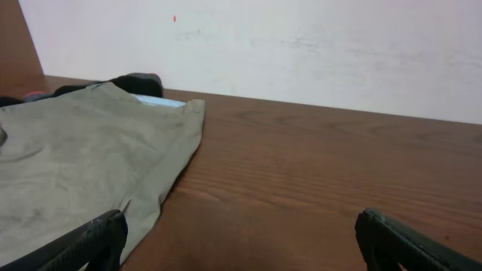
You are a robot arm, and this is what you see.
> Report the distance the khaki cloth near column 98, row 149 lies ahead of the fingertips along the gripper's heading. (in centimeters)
Around 20.4 centimeters.
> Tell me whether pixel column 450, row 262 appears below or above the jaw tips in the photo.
Below.
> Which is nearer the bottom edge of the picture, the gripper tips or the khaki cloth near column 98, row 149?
The gripper tips.
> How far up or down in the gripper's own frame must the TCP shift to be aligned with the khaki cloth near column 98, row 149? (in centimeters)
8.2 centimeters down.
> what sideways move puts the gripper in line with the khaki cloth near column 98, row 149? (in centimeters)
18.8 centimeters to the left.
